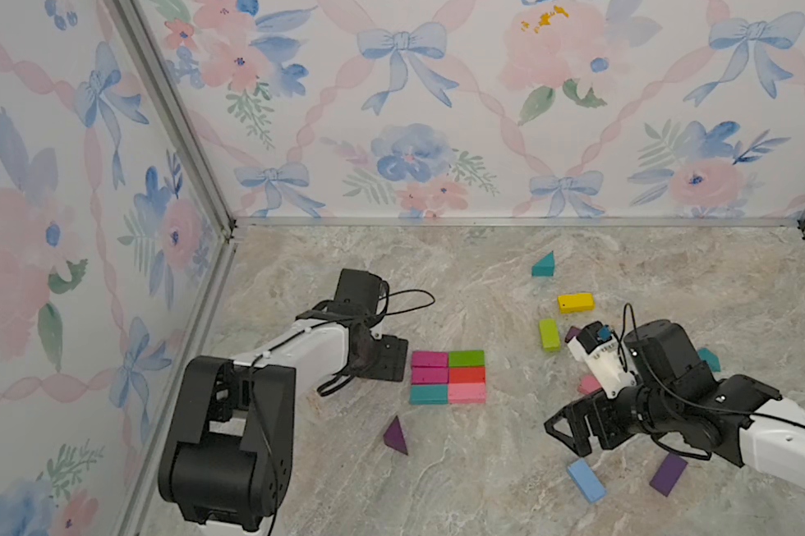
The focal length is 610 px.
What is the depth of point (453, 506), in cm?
88.0
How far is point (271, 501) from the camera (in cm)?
51.1
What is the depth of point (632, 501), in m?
0.89
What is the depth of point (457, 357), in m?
1.04
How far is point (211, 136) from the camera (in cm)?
111.5
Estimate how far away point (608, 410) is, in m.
0.75
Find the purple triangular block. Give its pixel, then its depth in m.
(393, 437), 0.923 m
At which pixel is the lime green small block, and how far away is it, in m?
(549, 330), 1.063 m
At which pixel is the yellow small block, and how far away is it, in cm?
(568, 304), 109.8 cm
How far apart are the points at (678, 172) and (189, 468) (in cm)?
98.9
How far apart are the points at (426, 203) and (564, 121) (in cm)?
32.4
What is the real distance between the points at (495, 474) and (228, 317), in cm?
55.8
